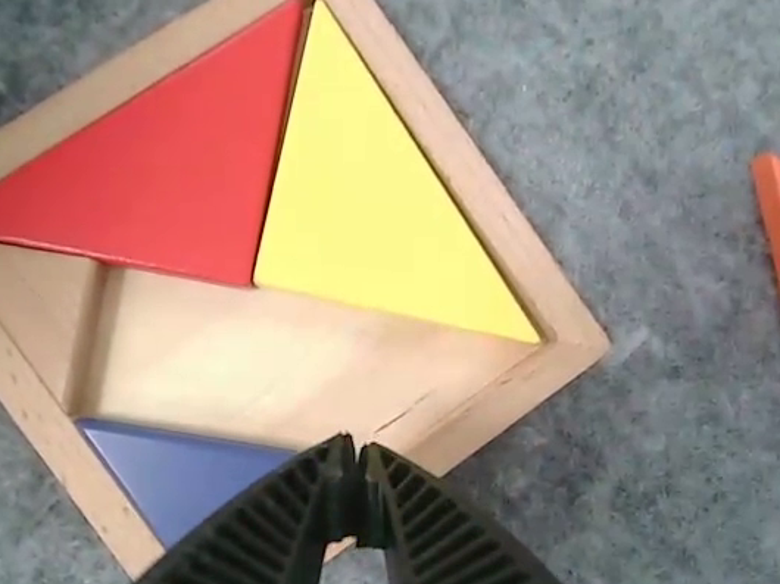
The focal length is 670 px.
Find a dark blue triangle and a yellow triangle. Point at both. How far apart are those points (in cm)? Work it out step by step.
Dark blue triangle: pixel (187, 471), depth ≈ 15.6 cm
Yellow triangle: pixel (370, 206), depth ≈ 16.3 cm
Difference across the image ≈ 7.6 cm
Depth difference = 16.3 − 15.6 = 0.7 cm
Total distance = √(difference across the image² + depth difference²) = √(7.6² + 0.7²) = 7.6 cm
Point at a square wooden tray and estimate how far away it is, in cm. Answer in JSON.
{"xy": [546, 343], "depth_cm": 17.0}
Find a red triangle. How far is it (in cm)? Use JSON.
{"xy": [164, 168], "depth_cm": 15.7}
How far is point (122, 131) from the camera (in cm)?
15.7
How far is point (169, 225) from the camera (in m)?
0.157
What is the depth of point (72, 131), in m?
0.157
